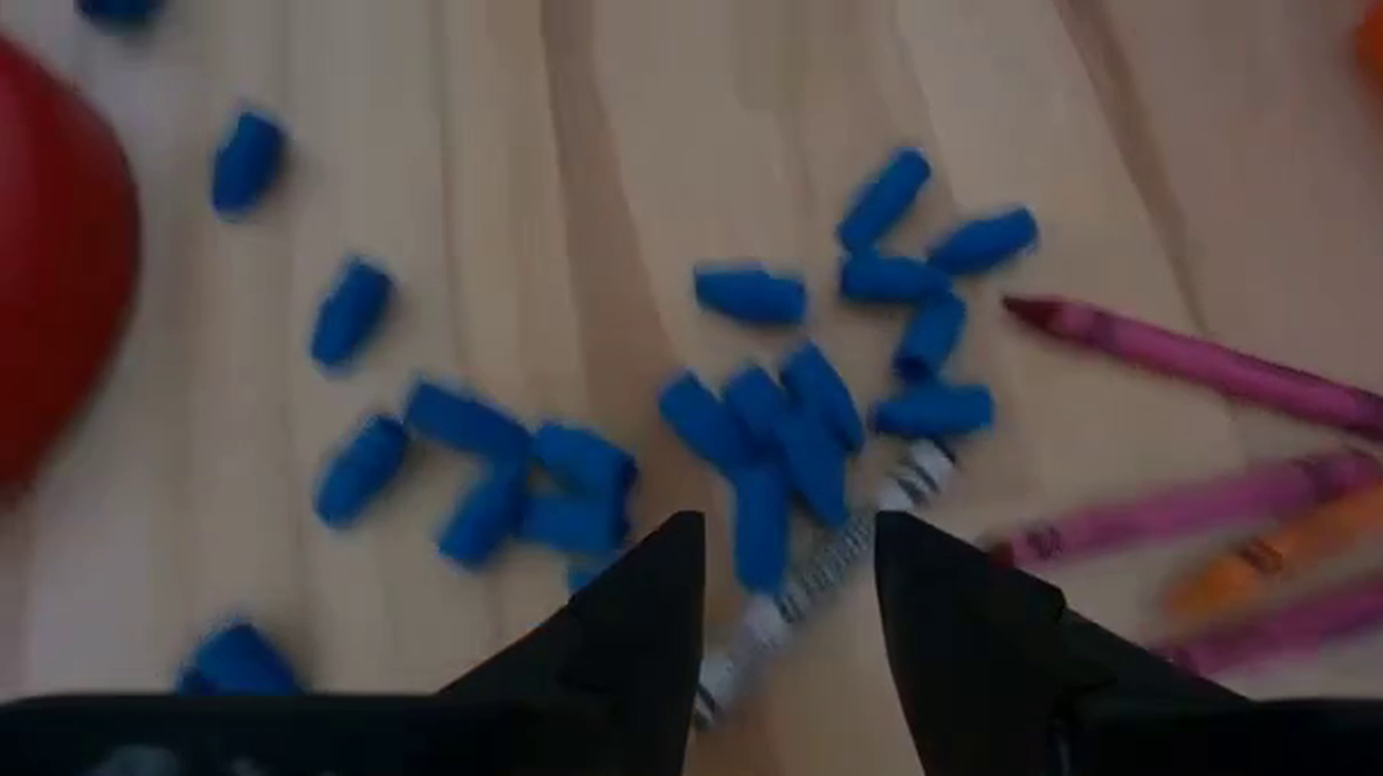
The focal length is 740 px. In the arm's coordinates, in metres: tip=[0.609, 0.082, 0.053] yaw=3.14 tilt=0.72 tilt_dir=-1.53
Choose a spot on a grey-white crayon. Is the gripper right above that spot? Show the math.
Grey-white crayon: pixel (814, 591)
Where the gripper would land: (798, 588)
Error right in the image ≈ 0.003 m
Error up in the image ≈ -0.001 m
Image right, in the arm's axes = (cos(yaw), sin(yaw)) = (cos(3.14), sin(3.14)) = (-1.000, 0.002)
Image up, in the arm's axes = (-sin(yaw), cos(yaw)) = (-0.002, -1.000)
Move = error right × image right + error up × image up = 0.003 × (-1.000, 0.002) + (-0.001) × (-0.002, -1.000) = (-0.003, 0.001) m
Goal = tip + move = (0.609, 0.082) + (-0.003, 0.001) = (0.606, 0.083) m
Length of the move = √((-0.003)² + 0.001²) = 0.003 m
Lined up (within 0.02 m)? 0.003 < 0.02, so yes
